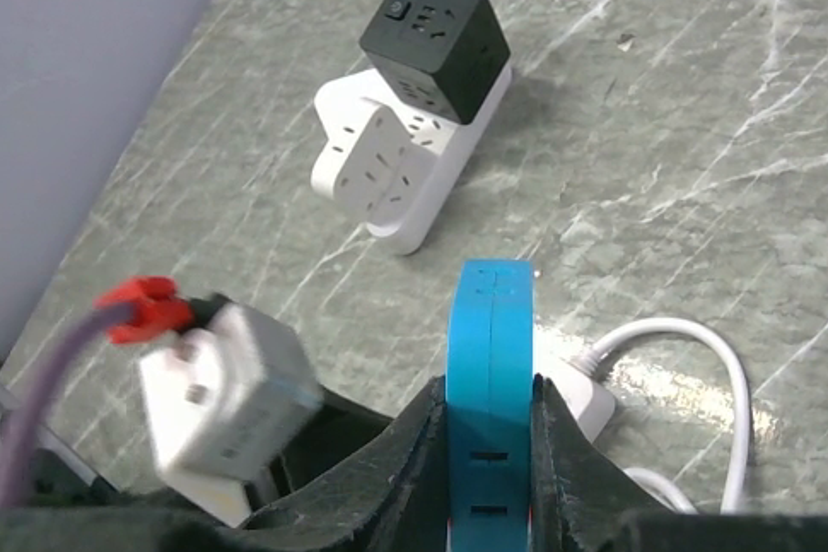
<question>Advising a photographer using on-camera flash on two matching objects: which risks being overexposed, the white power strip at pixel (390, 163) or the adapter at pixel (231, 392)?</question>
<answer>the adapter</answer>
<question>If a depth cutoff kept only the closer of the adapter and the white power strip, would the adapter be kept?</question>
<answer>yes</answer>
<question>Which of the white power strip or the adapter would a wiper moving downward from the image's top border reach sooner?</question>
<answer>the white power strip</answer>
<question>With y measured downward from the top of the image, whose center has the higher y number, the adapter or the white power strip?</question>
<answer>the adapter</answer>
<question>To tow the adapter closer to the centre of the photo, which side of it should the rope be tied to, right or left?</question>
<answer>right</answer>
